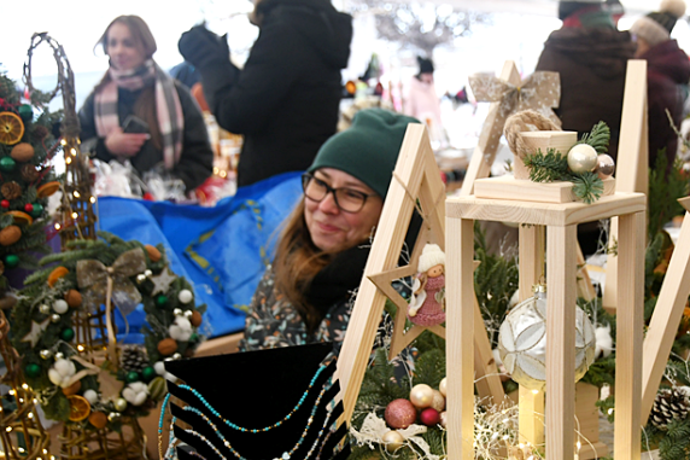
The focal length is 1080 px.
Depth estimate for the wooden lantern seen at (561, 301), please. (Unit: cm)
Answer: 102.0 cm
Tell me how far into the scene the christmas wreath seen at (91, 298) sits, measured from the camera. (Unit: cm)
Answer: 177.9 cm
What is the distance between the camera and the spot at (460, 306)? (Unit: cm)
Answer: 112.1 cm
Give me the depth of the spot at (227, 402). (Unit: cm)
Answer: 115.0 cm
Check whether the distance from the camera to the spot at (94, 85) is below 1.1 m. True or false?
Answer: False
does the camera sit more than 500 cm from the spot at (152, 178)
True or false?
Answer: False
